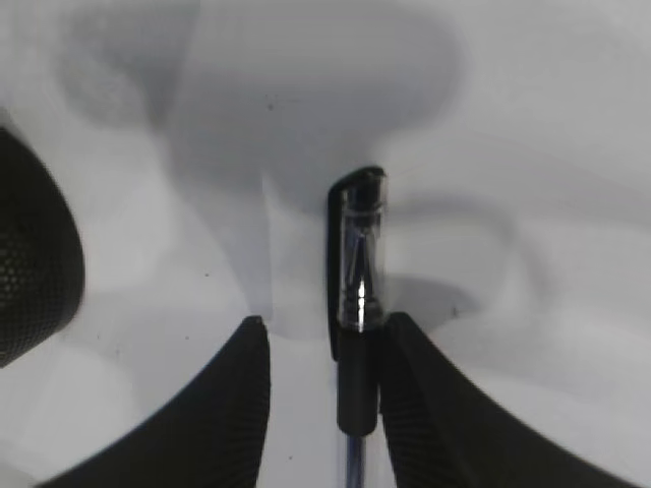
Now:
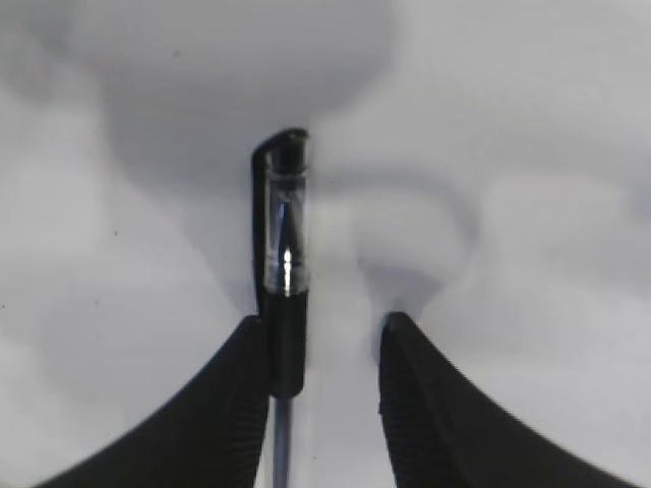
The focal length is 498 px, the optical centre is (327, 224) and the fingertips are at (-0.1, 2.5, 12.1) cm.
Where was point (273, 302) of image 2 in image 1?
[345, 337]
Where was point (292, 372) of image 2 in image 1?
[364, 411]
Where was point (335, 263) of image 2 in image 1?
[408, 302]
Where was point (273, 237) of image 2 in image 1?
[347, 271]
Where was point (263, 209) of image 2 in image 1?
[339, 245]
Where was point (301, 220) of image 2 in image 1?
[375, 254]
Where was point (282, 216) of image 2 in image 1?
[356, 248]
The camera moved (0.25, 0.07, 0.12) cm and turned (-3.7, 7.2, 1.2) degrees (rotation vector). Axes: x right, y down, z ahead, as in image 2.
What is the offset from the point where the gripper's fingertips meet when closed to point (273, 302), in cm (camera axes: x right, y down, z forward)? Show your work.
Match in image 1: (345, 337)
Lens distortion: small
Without the rotation = (345, 337) rotated by (3.7, -7.2, -1.2) degrees = (284, 304)
Disparity in x = 284 - 273 = 11 px
Pixels from centre = 284 - 327 = -43 px
Depth = (focal length · move right - pixels from centre · move ahead) / disparity = (498 · 0.25 - (-43) · 0.12) / 11 = (124.5 - (-5.16)) / 11 = 129.66 / 11 = 11.8 cm
Right of the camera = (x - centre x) · depth / focal length = (273 - 327) · 11.8 / 498 = -1.3 cm
Down from the camera = (y - centre y) · depth / focal length = (302 - 224) · 11.8 / 498 = 1.8 cm
From the fingertips = (right, down, depth) - fingertips = (-1.3, 1.8, 11.8) - (-0.1, 2.5, 12.1) = (-1.2, -0.7, -0.3) cm
Between the fingers? yes
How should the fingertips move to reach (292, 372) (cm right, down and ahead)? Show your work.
Match in image 1: (364, 411)
Lens distortion: small, but the point shifts too little to triangulate reliably
Depth by eye ≈ 11.9 cm
Right of the camera = (x - centre x) · depth / focal length = (292 - 327) · 11.9 / 498 = -0.8 cm
Down from the camera = (y - centre y) · depth / focal length = (372 - 224) · 11.9 / 498 = 3.5 cm
From the fingertips = (right, down, depth) - fingertips = (-0.8, 3.5, 11.9) - (-0.1, 2.5, 12.1) = (-0.7, 1.0, -0.2) cm
Between the fingers? yes
